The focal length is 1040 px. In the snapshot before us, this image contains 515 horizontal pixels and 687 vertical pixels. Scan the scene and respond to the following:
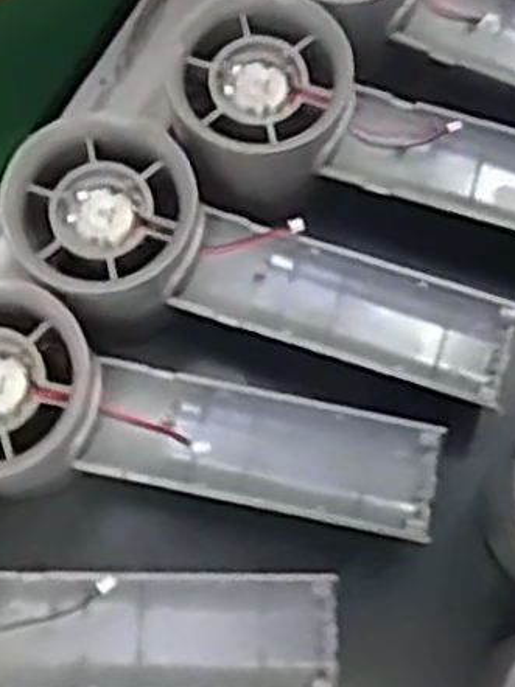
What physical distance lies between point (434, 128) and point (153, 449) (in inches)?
5.48

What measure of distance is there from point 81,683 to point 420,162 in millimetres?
191

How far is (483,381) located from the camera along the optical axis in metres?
0.317

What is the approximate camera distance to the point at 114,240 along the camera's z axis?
1.031 feet

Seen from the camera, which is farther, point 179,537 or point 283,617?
point 179,537

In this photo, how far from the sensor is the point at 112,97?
374mm

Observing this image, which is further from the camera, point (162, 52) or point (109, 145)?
point (162, 52)

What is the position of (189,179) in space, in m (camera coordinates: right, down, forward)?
(-0.021, -0.049, 0.311)

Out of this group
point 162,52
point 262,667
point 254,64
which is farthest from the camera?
point 162,52

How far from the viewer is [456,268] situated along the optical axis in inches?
13.83

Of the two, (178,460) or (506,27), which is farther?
(506,27)

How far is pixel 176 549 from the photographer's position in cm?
33.4

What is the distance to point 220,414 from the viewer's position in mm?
323

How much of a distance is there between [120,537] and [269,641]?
0.062m

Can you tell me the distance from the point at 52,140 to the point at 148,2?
99 mm

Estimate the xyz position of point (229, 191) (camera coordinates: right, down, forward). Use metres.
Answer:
(-0.009, -0.050, 0.340)

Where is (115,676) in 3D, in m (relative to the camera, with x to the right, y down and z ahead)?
(-0.039, 0.093, 0.295)

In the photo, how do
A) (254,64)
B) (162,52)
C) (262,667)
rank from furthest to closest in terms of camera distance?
(162,52) > (254,64) > (262,667)

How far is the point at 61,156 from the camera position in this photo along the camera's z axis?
1.032ft

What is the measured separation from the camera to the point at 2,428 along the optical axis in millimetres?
295

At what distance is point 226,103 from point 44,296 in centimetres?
8.4

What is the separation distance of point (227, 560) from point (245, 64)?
0.158 metres

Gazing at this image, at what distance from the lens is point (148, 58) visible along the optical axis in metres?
0.377
